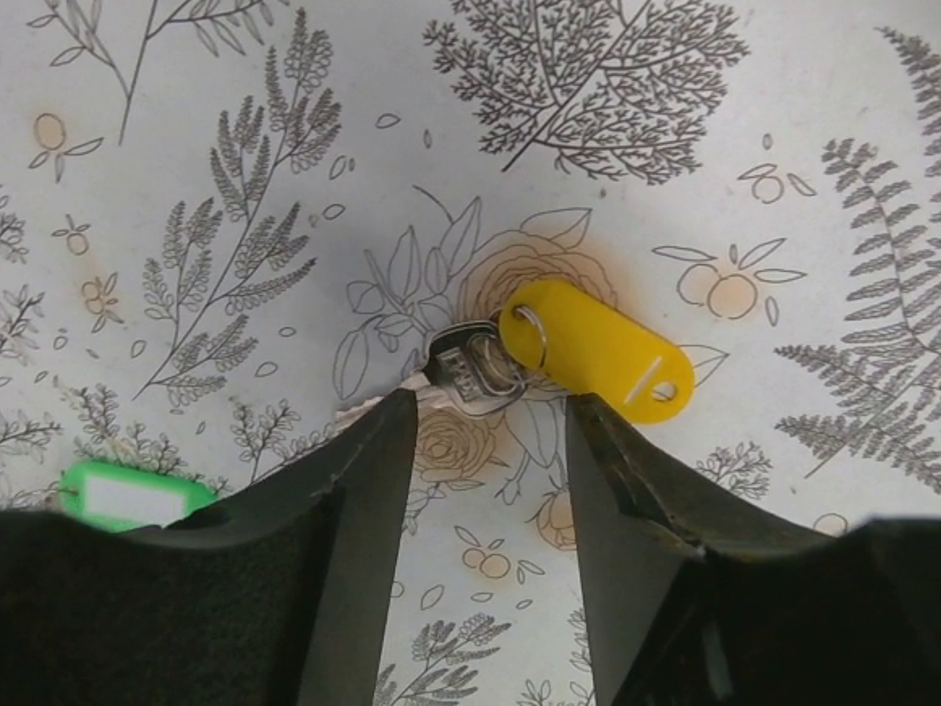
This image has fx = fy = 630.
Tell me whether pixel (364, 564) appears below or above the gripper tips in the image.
below
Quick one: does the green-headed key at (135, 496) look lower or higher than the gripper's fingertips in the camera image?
lower
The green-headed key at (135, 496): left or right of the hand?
left
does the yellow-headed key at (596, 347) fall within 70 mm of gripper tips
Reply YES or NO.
YES
